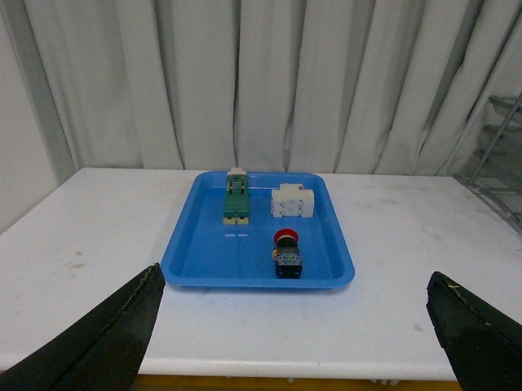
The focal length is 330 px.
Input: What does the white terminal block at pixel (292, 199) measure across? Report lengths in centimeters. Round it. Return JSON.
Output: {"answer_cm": 7}
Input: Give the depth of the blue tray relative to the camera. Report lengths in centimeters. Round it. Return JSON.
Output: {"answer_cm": 51}
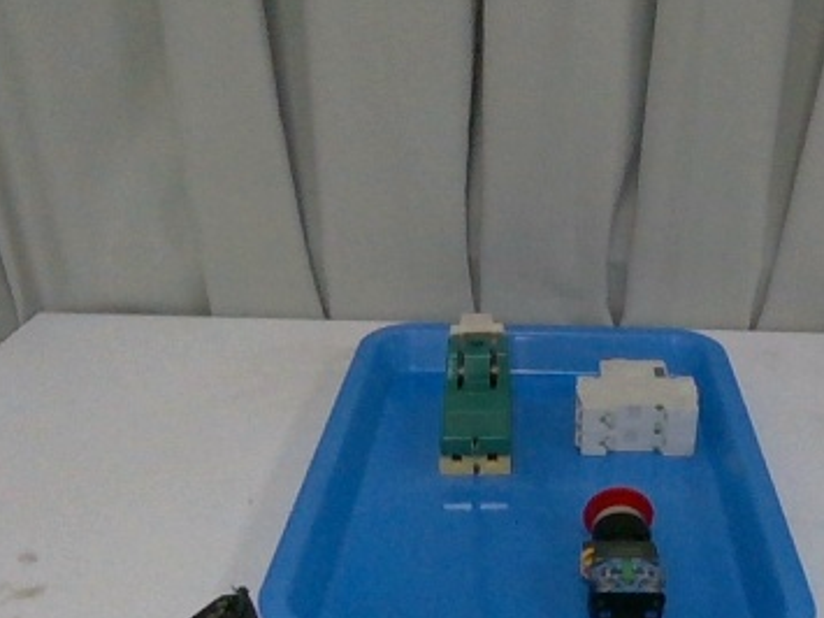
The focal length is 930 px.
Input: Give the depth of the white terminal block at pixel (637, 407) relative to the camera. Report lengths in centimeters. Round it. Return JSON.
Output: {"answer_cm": 58}
